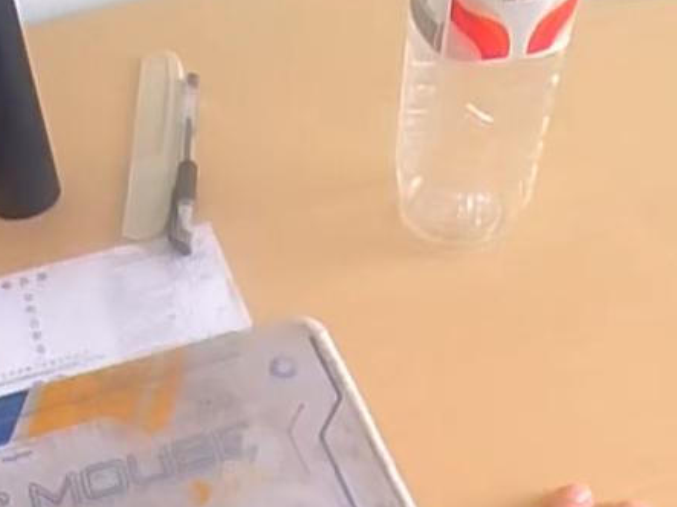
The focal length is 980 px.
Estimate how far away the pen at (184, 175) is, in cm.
53.6
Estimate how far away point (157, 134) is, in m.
0.55
